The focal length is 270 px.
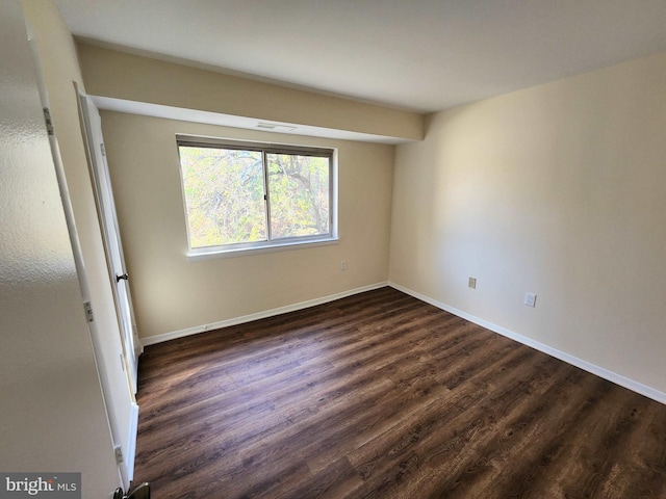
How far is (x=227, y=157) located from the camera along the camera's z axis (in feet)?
9.12

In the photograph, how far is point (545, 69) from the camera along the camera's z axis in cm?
200

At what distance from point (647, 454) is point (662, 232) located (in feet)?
4.50

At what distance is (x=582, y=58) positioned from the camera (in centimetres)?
184

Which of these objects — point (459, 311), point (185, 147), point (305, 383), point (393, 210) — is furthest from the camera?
point (393, 210)

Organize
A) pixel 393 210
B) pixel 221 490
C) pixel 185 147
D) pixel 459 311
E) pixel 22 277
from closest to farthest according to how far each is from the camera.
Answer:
1. pixel 22 277
2. pixel 221 490
3. pixel 185 147
4. pixel 459 311
5. pixel 393 210

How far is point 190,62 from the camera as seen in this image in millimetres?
1946

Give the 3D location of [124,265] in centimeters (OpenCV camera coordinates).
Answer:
(-170, 13, 223)

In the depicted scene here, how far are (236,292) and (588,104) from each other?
11.3ft

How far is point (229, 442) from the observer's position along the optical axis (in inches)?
63.6

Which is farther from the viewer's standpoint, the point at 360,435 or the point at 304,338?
the point at 304,338

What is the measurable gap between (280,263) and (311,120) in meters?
1.56

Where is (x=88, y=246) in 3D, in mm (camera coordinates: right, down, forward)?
(-1143, -12, 1285)

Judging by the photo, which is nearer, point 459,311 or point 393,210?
point 459,311

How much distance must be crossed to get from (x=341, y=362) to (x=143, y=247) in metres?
2.01

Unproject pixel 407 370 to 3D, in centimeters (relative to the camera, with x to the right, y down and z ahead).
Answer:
(61, 99, 224)

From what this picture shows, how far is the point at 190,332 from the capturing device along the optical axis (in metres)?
2.76

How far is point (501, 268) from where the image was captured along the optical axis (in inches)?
109

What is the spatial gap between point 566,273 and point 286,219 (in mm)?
2741

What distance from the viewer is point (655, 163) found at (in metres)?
1.83

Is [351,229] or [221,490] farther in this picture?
[351,229]

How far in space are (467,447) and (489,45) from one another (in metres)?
2.40

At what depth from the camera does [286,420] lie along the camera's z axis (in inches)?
69.6
